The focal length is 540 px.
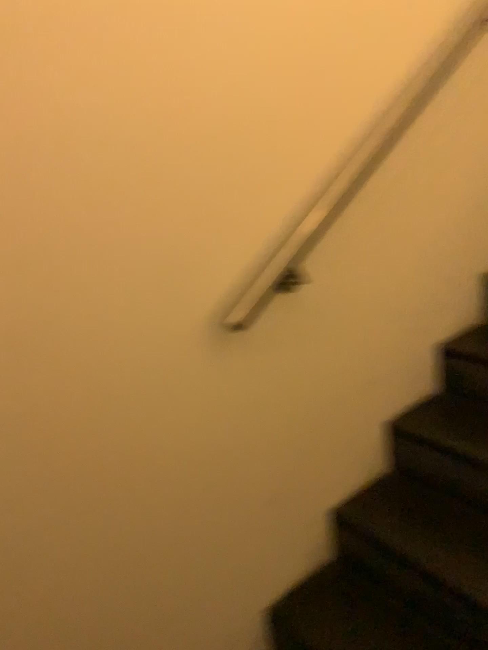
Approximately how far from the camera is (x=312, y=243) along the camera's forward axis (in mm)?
1213

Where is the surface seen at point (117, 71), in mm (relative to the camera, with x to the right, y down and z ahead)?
(-224, -439, 960)

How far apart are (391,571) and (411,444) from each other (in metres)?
0.35

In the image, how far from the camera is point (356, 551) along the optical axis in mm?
1495

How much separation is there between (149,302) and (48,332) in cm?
21

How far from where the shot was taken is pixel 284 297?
1.32m

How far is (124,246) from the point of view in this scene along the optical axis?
1027 millimetres

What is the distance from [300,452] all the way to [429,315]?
2.14 ft

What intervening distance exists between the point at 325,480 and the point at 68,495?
768 millimetres

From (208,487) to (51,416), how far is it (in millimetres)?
446

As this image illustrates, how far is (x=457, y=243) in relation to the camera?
5.88ft

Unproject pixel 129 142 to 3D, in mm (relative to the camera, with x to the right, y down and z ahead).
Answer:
(-209, -325, 998)

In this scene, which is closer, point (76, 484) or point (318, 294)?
point (76, 484)

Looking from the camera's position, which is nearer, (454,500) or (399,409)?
(454,500)

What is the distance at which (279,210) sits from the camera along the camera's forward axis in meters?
1.26

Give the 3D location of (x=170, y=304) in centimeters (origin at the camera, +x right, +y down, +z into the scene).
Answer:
(-15, -3, 112)

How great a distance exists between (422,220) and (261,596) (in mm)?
1170

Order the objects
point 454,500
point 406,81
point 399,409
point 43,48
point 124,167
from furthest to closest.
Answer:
point 399,409 → point 454,500 → point 406,81 → point 124,167 → point 43,48

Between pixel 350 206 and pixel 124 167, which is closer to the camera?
pixel 124 167

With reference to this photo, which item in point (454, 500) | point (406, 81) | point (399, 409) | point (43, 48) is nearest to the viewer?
point (43, 48)

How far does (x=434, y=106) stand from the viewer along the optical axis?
1.55m

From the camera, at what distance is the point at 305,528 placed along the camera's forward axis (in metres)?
1.52

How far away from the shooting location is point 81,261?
0.98 m
